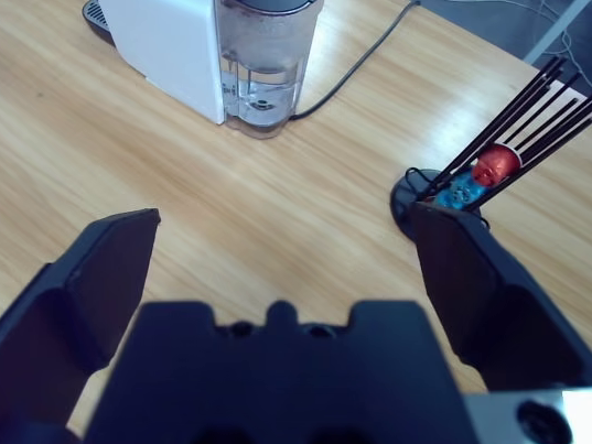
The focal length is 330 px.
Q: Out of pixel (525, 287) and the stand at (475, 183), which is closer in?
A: pixel (525, 287)
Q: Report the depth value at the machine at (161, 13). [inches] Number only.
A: 12.4
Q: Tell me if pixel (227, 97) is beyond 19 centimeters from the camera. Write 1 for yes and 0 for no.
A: 1
